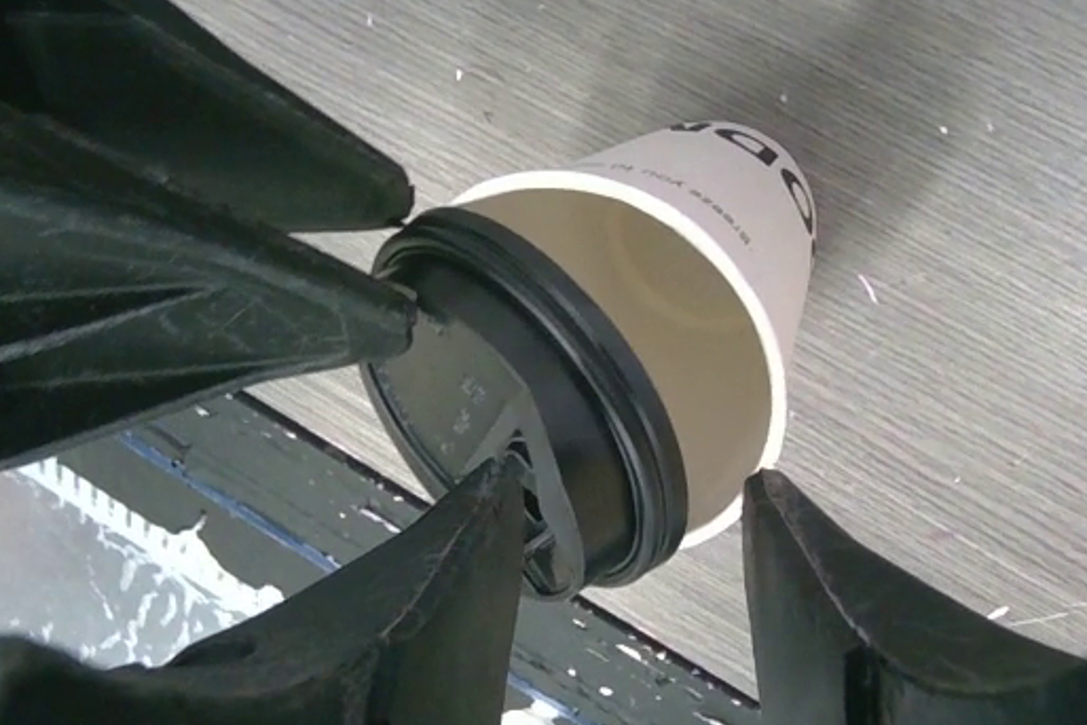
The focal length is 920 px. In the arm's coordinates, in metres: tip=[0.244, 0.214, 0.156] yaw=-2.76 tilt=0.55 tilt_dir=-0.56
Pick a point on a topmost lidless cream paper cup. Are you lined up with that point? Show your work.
Topmost lidless cream paper cup: pixel (675, 220)
Where the gripper would land: (669, 426)
Gap right in the picture ≈ -0.005 m
Gap up in the picture ≈ 0.032 m
Picture right, in the arm's axes = (cos(yaw), sin(yaw)) = (cos(-2.76), sin(-2.76)) = (-0.928, -0.372)
Picture up, in the arm's axes = (-sin(yaw), cos(yaw)) = (0.372, -0.928)
Move = gap right · picture right + gap up · picture up = -0.005 · (-0.928, -0.372) + 0.032 · (0.372, -0.928) = (0.017, -0.028) m
Target = tip + move = (0.244, 0.214) + (0.017, -0.028) = (0.261, 0.186) m
Length of the move = √(0.017² + (-0.028)²) = 0.033 m
Lined up (within 0.02 m)? 0.033 ≥ 0.02, so no
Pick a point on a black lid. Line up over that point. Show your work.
Black lid: pixel (519, 379)
Where the gripper would land: (669, 426)
Gap right in the picture ≈ -0.024 m
Gap up in the picture ≈ 0.011 m
Picture right, in the arm's axes = (cos(yaw), sin(yaw)) = (cos(-2.76), sin(-2.76)) = (-0.928, -0.372)
Picture up, in the arm's axes = (-sin(yaw), cos(yaw)) = (0.372, -0.928)
Move = gap right · picture right + gap up · picture up = -0.024 · (-0.928, -0.372) + 0.011 · (0.372, -0.928) = (0.026, -0.001) m
Target = tip + move = (0.244, 0.214) + (0.026, -0.001) = (0.270, 0.213) m
Length of the move = √(0.026² + (-0.001)²) = 0.026 m
Lined up before moving (within 0.02 m)? 0.026 ≥ 0.02, so no
